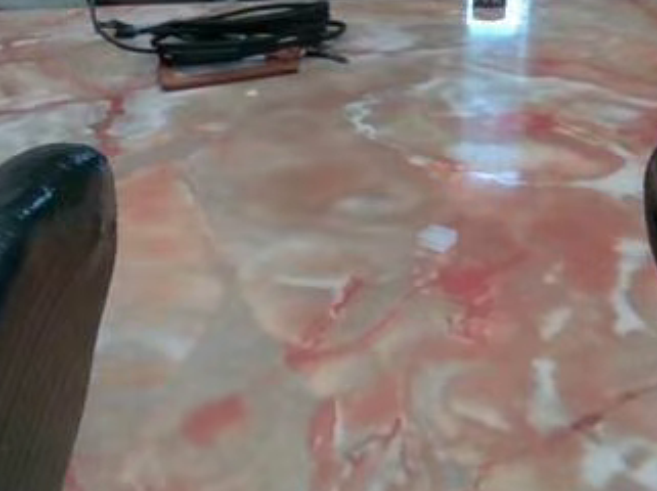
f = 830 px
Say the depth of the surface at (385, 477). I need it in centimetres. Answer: 26.9 centimetres
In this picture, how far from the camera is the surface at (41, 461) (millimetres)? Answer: 77 millimetres
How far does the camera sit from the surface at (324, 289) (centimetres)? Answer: 36.6 centimetres
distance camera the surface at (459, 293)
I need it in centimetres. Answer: 35.8 centimetres
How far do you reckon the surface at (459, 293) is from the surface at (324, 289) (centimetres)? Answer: 5.8 centimetres
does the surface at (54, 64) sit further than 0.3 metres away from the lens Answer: yes
